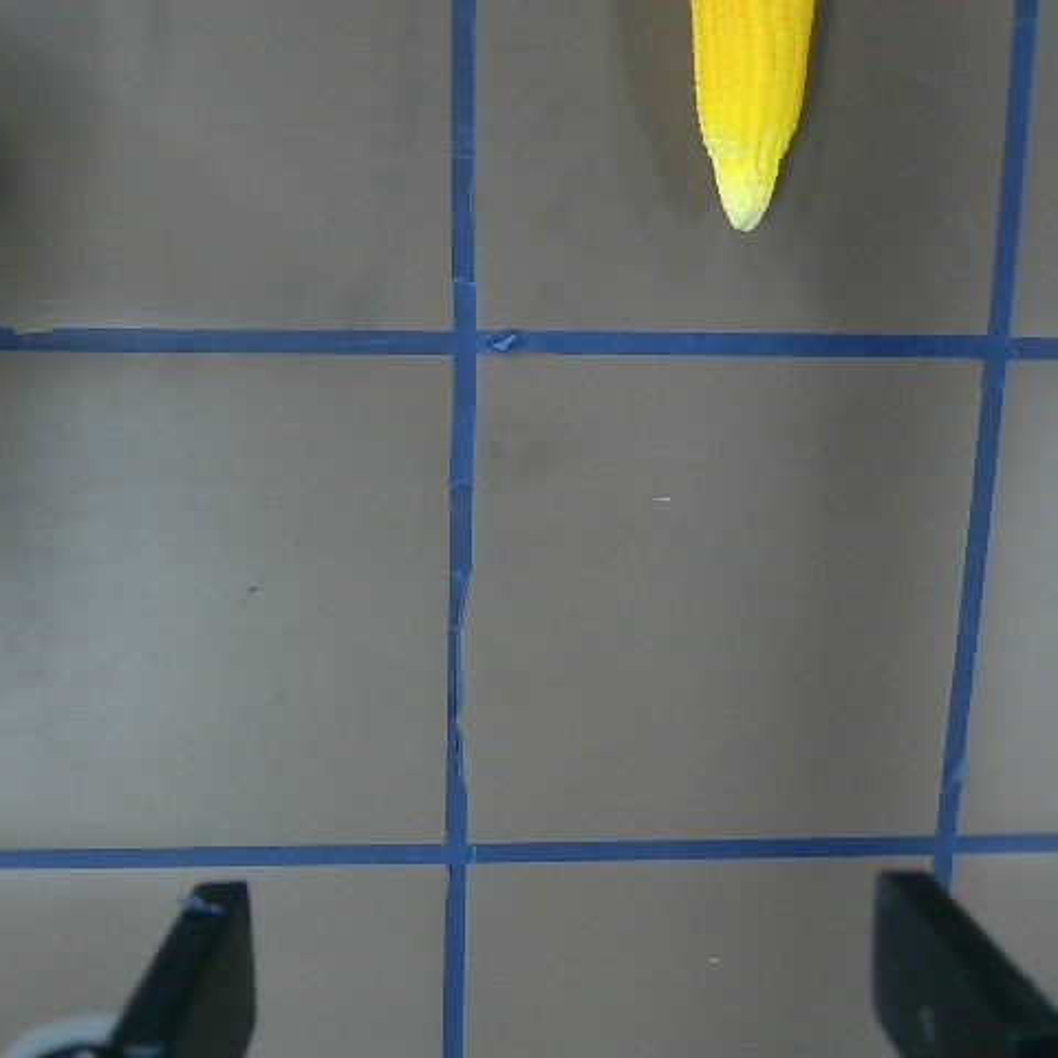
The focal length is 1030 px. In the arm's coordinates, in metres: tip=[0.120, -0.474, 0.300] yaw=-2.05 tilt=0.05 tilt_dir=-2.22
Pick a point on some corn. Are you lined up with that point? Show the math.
Corn: at (748, 42)
Spot straight below the gripper: (476, 577)
Gap right in the image ≈ 0.105 m
Gap up in the image ≈ 0.212 m
Image right, in the arm's axes = (cos(yaw), sin(yaw)) = (cos(-2.05), sin(-2.05)) = (-0.461, -0.887)
Image up, in the arm's axes = (-sin(yaw), cos(yaw)) = (0.887, -0.461)
Move = gap right * image right + gap up * image up = 0.105 * (-0.461, -0.887) + 0.212 * (0.887, -0.461) = (0.140, -0.191) m
New position = tip + move = (0.120, -0.474) + (0.140, -0.191) = (0.260, -0.665) m
Distance to move = sqrt(0.140^2 + (-0.191)^2) = 0.237 m
Lined up (within 0.02 m)? 0.237 >= 0.02, so no
